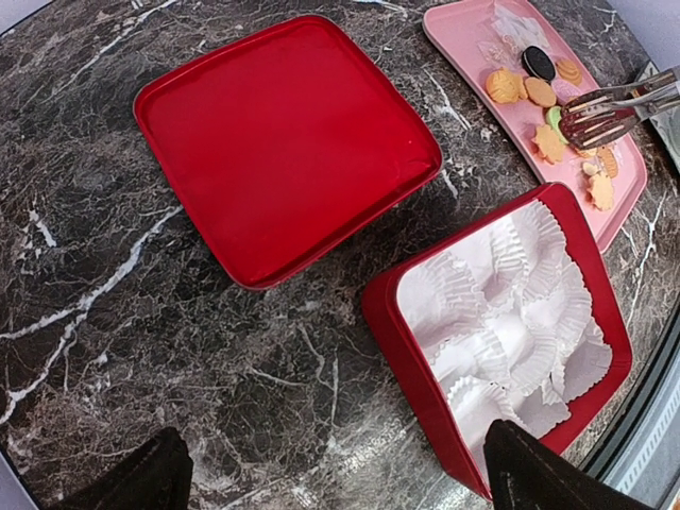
Q1. If a text caption were centered exactly between the red lid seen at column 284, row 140 and the black cookie, on which side of the caption would the red lid be: left or right?
A1. Left.

Q2. Suppose a straight sweep across the picture passes the red lid and then the black cookie. Does it end on the left or right side?
A2. Right.

